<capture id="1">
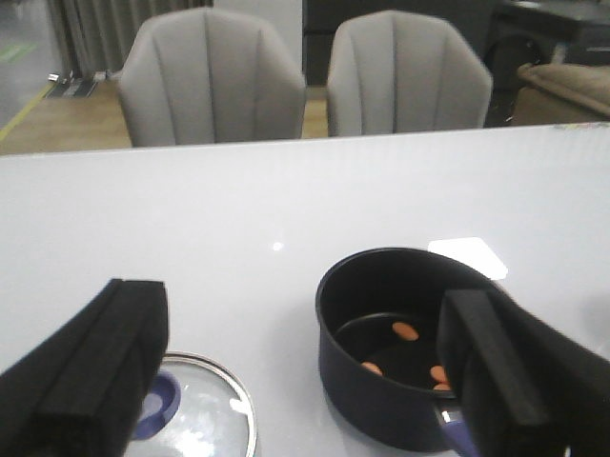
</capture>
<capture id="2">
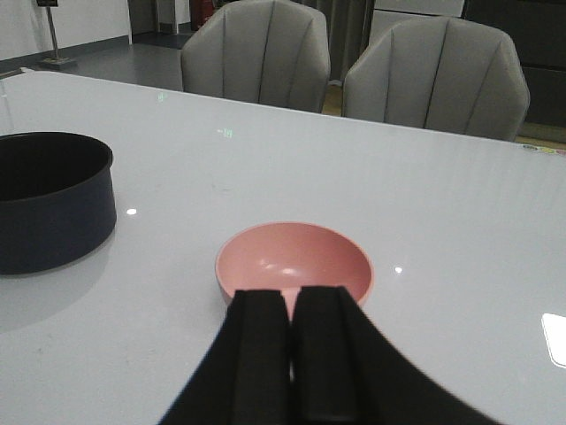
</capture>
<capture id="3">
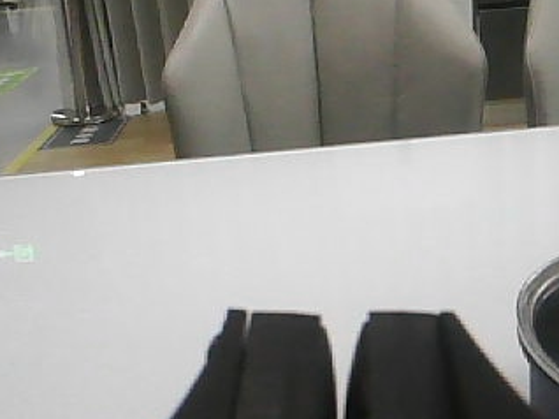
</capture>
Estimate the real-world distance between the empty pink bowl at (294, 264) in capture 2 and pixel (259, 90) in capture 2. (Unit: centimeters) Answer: About 109.9 cm.
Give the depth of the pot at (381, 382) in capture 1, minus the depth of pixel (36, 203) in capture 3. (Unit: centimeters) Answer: -48.5 cm.
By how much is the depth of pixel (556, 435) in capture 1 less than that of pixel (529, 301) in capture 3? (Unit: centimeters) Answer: 30.3 cm.
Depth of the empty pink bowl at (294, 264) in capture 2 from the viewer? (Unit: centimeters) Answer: About 42.2 cm.
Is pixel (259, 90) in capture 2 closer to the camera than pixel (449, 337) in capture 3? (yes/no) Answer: No.
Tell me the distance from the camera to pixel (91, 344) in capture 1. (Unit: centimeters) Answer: About 8.4 cm.
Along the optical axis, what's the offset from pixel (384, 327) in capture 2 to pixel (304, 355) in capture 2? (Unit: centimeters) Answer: About -30.2 cm.
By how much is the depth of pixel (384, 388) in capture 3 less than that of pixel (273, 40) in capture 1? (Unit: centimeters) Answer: 115.0 cm.
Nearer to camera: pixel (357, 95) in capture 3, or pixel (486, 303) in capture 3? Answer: Pixel (486, 303) in capture 3.
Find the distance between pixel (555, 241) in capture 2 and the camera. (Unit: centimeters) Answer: About 53.7 cm.
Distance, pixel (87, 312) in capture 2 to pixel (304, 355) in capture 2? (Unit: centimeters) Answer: About 34.9 cm.
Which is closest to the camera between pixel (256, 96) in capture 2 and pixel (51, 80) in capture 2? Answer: Pixel (51, 80) in capture 2.
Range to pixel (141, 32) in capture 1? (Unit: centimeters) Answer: About 120.1 cm.
